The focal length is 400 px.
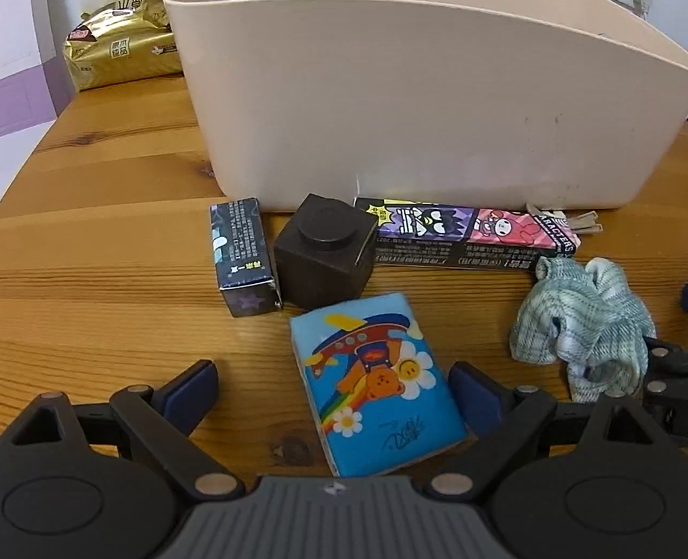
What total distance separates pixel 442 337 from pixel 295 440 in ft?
0.251

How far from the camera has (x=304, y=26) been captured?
118 millimetres

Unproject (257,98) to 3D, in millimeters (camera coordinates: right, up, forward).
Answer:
(-33, 71, 144)

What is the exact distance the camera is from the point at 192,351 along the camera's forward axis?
0.165 m

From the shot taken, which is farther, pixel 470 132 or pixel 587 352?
pixel 470 132

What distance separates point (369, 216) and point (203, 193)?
11.8 centimetres

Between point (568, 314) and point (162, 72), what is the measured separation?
0.384m

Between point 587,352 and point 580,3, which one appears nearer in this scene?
point 587,352

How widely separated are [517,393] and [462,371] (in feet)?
0.104

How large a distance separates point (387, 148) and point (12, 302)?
0.223m

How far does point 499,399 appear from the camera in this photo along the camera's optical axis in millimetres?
107

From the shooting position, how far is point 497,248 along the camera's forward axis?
0.179 meters

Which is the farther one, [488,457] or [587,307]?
[587,307]

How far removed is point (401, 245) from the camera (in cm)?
18.2

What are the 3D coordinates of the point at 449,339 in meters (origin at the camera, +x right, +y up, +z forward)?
(0.046, -0.026, 0.172)

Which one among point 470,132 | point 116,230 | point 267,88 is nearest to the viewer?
point 267,88

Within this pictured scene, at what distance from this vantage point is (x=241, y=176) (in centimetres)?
18.5

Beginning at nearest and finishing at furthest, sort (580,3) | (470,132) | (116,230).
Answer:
(470,132)
(116,230)
(580,3)

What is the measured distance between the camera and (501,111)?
0.151 m

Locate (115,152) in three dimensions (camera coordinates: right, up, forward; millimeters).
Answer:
(-169, 94, 254)

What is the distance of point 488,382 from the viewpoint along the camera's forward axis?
120 millimetres

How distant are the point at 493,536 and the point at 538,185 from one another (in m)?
0.190

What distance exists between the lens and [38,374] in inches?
5.97
